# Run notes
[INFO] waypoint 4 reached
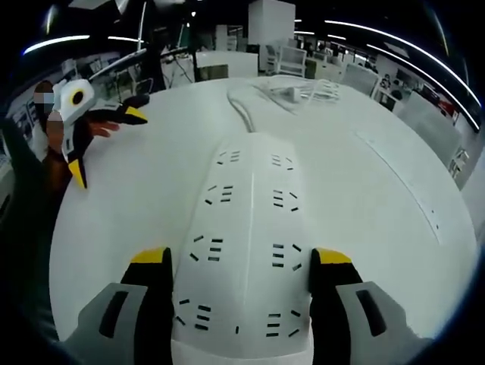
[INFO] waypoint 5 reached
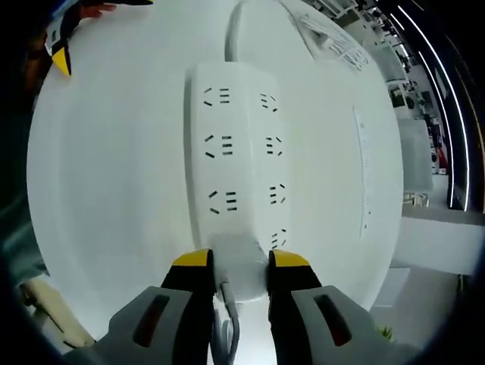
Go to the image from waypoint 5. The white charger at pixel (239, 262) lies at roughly 9.1 cm from the camera.
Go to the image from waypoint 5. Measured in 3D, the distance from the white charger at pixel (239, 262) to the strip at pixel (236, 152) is 8.4 cm.
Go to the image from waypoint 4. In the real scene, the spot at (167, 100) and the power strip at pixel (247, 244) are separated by 42.9 cm, point to point.
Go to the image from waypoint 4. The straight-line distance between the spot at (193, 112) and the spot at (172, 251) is 27.6 cm.
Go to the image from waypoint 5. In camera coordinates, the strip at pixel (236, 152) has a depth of 13.1 cm.
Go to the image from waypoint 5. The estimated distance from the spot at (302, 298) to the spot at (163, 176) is 14.3 cm.
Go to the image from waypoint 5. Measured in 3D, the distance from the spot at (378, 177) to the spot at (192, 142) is 43.9 cm.
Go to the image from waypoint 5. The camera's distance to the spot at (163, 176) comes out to 13.8 cm.
